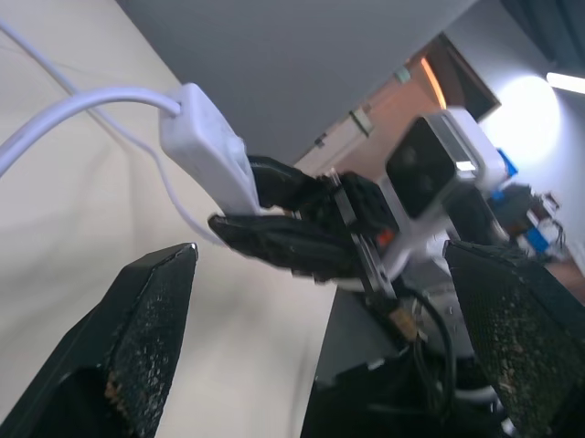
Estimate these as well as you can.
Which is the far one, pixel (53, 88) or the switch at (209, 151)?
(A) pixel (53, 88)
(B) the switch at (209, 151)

(A) pixel (53, 88)

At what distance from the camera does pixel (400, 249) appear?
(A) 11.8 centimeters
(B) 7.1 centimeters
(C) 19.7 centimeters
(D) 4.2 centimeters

(C) 19.7 centimeters

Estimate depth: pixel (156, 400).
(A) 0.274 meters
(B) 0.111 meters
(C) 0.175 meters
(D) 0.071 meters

(D) 0.071 meters

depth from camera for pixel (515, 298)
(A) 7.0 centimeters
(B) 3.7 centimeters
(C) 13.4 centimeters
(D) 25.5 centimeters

(A) 7.0 centimeters

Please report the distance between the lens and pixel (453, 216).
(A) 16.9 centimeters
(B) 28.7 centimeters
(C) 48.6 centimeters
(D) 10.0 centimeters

(A) 16.9 centimeters

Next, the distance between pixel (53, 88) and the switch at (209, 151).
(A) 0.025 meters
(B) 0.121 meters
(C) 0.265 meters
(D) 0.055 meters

(C) 0.265 meters

